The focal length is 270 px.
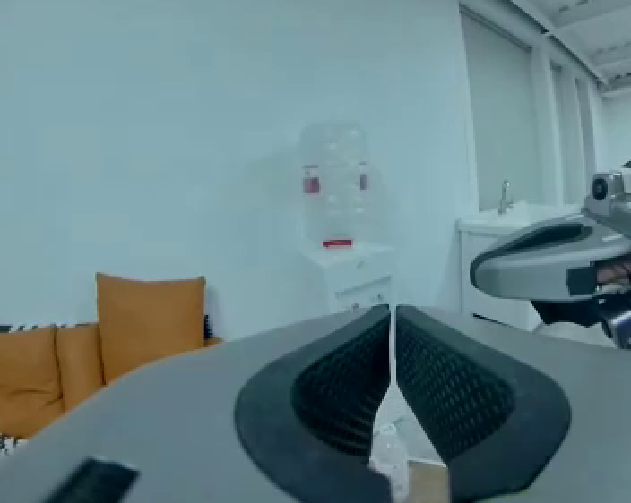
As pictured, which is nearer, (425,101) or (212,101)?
(212,101)

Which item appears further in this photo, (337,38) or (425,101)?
(425,101)

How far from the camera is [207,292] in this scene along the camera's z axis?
4.008 ft

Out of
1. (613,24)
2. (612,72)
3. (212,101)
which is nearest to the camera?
(212,101)

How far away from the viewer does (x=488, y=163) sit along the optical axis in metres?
1.912

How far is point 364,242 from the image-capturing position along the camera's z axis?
3.658ft

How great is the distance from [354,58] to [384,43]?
0.850 ft

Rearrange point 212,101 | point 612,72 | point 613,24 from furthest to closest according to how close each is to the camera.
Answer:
point 612,72 → point 613,24 → point 212,101

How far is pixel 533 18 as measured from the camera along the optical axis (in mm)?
1712

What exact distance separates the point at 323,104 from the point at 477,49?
5.962 ft

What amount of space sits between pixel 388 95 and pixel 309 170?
30.20 inches

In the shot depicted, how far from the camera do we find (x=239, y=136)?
112.6 cm

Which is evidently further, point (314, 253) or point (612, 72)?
point (612, 72)

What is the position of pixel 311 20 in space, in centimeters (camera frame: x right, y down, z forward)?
(-9.1, -115.8, 108.3)

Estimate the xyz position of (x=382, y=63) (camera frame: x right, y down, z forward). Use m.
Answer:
(0.344, -1.073, 1.270)

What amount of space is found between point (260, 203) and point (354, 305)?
593 mm

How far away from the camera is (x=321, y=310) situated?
1099 millimetres

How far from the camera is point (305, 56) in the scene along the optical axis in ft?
3.694

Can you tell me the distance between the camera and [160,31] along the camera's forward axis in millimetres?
897

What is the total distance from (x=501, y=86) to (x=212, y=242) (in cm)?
276.6

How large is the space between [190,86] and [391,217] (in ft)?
3.926

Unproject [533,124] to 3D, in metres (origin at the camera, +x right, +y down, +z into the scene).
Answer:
(2.485, -1.386, 2.211)

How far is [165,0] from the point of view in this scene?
2.813ft
